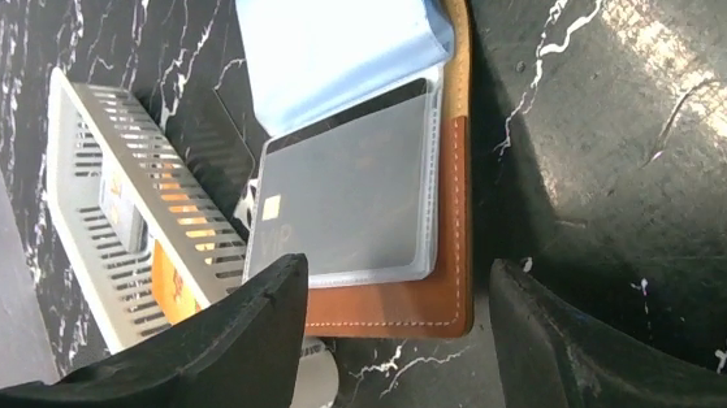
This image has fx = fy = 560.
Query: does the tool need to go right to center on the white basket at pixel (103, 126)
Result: no
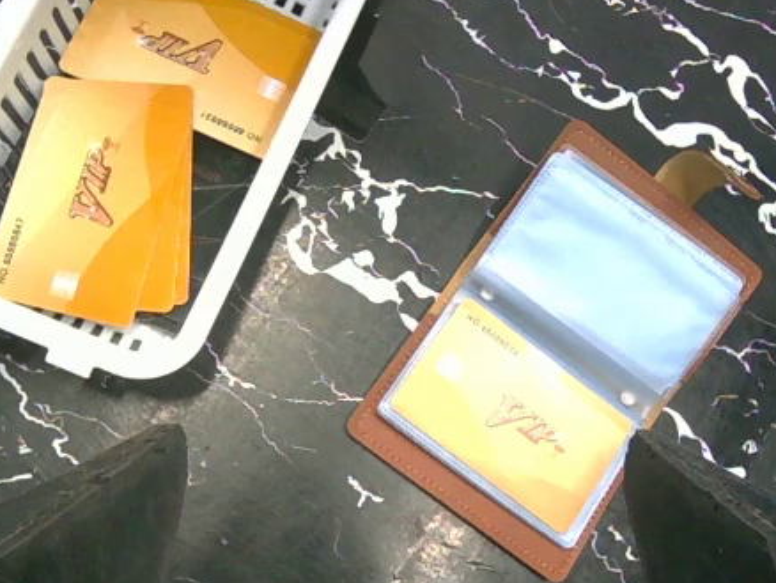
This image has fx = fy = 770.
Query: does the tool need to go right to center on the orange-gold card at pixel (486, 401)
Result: yes
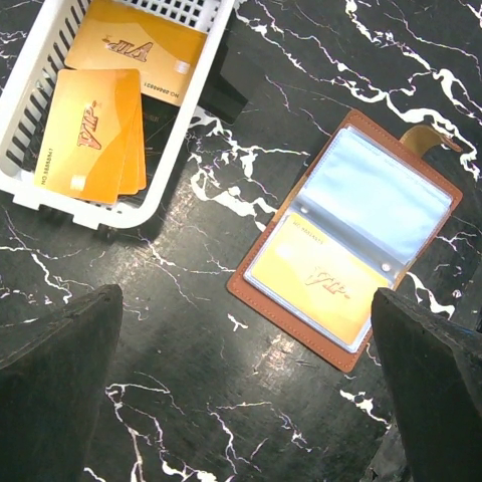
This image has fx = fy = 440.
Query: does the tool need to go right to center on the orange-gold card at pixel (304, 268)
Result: yes
